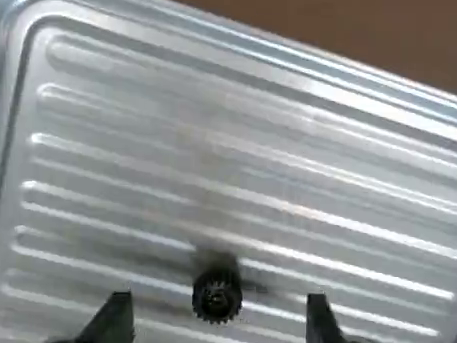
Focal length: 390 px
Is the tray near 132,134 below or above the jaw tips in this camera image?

above

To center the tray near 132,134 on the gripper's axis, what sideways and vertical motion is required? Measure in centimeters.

left: 3.6 centimeters / up: 6.9 centimeters

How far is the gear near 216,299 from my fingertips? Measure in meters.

0.006 meters

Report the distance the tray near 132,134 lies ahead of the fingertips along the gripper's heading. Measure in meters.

0.010 meters

